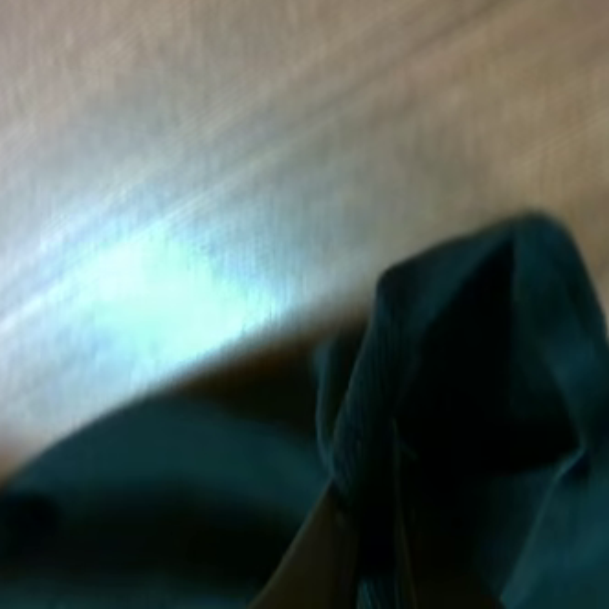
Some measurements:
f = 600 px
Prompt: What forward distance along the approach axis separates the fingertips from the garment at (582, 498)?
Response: 93 millimetres

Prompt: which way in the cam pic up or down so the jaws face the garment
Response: down

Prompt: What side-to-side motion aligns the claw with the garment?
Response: 71 millimetres right

